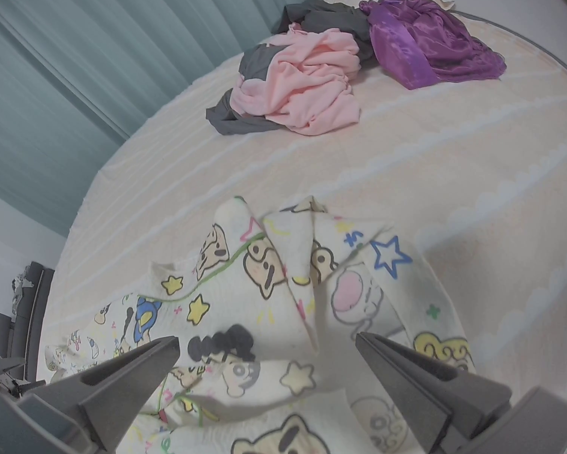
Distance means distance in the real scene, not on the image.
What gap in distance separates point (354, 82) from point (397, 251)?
0.27 meters

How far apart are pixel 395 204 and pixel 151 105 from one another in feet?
5.14

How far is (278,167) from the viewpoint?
208mm

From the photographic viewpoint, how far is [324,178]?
177 millimetres

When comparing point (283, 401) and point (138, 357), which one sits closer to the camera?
point (138, 357)

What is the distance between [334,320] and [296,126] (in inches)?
7.70

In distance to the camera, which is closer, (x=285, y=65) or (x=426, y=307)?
(x=426, y=307)

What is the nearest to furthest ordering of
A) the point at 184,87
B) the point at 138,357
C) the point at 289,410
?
the point at 138,357, the point at 289,410, the point at 184,87

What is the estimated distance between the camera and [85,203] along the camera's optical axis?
2.331ft

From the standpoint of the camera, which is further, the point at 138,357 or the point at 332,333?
the point at 332,333

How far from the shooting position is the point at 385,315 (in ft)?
0.35

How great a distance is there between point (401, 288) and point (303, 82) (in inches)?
8.41

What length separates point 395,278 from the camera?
10.6cm

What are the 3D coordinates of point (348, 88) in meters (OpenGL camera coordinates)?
(0.087, 0.179, -0.221)

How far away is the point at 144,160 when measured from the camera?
18.22 inches

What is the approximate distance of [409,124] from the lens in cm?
17.3

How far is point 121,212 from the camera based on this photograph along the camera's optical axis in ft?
1.16

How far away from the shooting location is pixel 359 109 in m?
0.20

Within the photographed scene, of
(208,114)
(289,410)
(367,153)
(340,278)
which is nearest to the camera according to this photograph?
(289,410)

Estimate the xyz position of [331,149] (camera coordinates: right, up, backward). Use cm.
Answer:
(5.1, 8.0, -19.4)

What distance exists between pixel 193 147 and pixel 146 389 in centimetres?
37.8

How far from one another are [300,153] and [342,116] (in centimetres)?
6.4

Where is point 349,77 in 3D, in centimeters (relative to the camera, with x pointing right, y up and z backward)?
(9.9, 21.6, -23.9)
